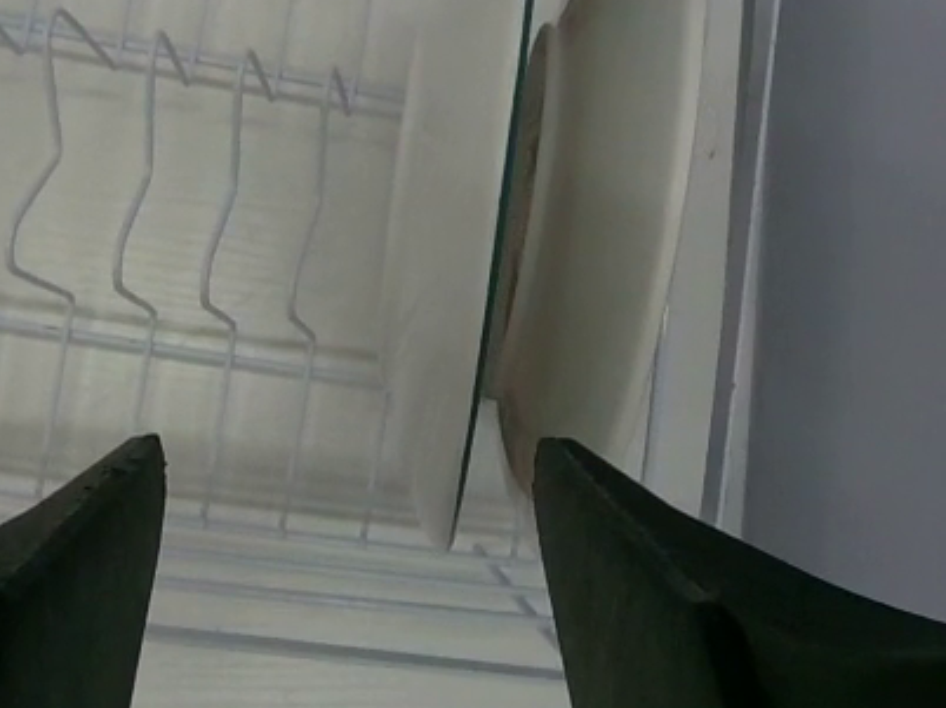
As pictured, is the cream plate at (620, 147) to the right or the left of the gripper fingers?
Right.
For a robot that picked up the cream plate at (620, 147), which way would it carry it to reach the green-edged plate at (448, 217), left or right in the frame?
Left.
